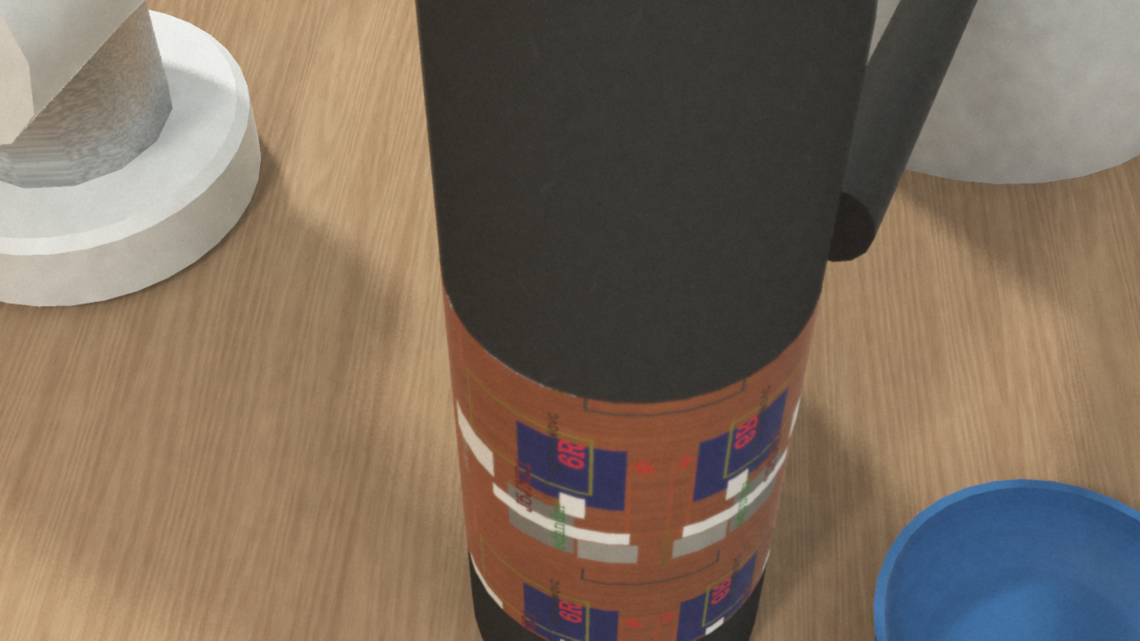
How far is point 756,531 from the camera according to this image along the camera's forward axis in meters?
0.391

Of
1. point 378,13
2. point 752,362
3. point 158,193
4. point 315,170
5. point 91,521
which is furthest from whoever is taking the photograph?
point 378,13

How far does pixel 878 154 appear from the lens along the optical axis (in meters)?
0.390

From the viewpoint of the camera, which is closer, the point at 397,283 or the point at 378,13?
the point at 397,283

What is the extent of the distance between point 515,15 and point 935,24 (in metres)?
0.218

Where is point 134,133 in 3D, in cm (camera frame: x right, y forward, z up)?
(-15.2, 53.1, 6.5)

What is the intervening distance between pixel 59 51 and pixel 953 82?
30.4 centimetres

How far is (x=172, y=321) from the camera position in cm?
53.6

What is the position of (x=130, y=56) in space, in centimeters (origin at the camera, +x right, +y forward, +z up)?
(-14.8, 51.2, 8.9)

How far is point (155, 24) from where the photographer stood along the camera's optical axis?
22.99 inches

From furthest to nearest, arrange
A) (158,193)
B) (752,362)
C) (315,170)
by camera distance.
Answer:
1. (315,170)
2. (158,193)
3. (752,362)

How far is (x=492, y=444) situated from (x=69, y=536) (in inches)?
7.47

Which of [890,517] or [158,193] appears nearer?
[890,517]

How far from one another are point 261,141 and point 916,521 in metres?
0.295

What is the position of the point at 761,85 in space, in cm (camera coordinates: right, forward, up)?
(3.3, 26.2, 4.1)

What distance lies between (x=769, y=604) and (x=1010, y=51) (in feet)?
0.695

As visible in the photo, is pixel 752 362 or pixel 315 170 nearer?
pixel 752 362

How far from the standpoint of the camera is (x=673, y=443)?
334 mm

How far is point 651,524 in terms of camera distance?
1.177ft

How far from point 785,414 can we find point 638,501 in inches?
1.59

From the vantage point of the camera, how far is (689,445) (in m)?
0.336

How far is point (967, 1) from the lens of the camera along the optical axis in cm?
46.4

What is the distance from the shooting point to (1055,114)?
551 mm
